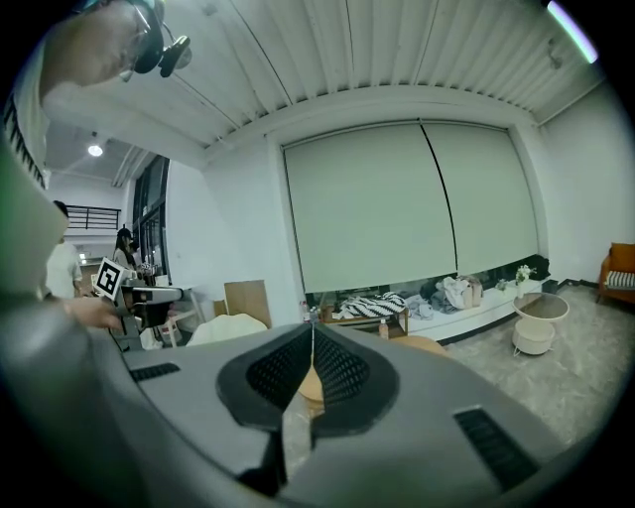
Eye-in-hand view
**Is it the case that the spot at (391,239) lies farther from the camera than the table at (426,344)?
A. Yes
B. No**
A.

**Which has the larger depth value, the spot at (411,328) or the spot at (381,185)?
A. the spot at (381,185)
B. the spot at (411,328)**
A.

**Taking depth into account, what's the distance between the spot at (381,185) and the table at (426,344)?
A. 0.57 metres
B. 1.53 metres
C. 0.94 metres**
B.

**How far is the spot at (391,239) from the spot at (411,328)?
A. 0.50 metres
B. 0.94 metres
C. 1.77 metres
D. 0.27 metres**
B.

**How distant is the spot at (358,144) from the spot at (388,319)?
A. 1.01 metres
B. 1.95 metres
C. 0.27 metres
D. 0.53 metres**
B.

